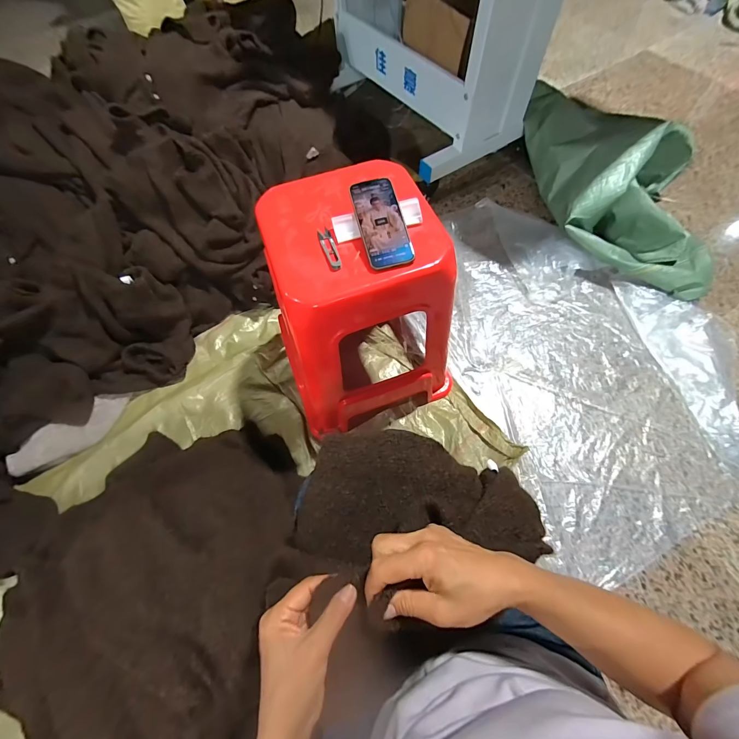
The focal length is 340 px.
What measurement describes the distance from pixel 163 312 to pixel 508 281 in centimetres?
110.6

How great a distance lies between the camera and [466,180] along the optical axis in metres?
1.411

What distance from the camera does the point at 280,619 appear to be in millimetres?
302

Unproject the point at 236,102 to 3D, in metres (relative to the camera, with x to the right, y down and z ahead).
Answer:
(-0.413, -0.832, 1.053)

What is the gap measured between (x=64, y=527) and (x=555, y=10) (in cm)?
190.8

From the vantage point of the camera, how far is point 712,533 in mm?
831

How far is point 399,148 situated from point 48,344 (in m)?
1.538

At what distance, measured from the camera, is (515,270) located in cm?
117.4

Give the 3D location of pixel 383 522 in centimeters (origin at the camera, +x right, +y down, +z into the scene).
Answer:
(1.9, 20.6, 45.4)

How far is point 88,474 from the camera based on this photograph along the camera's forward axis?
0.915 meters

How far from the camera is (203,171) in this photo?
37.79 inches

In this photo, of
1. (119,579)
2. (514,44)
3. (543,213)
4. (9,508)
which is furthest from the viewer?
(543,213)

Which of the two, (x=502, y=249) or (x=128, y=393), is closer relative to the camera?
(x=128, y=393)

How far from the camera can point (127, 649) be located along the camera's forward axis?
573 mm

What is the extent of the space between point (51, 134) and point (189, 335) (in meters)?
0.663

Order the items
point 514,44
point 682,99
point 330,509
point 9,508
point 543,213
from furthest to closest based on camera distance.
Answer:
point 682,99, point 543,213, point 514,44, point 9,508, point 330,509

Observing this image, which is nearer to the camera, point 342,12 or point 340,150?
point 340,150

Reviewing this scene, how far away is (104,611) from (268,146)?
122.8 centimetres

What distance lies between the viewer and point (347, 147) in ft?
3.894

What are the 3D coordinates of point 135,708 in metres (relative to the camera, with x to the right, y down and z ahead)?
(-0.389, 0.565, 0.563)

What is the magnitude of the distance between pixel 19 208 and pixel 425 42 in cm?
150.5

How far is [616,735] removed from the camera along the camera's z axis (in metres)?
0.221

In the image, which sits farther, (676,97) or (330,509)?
(676,97)
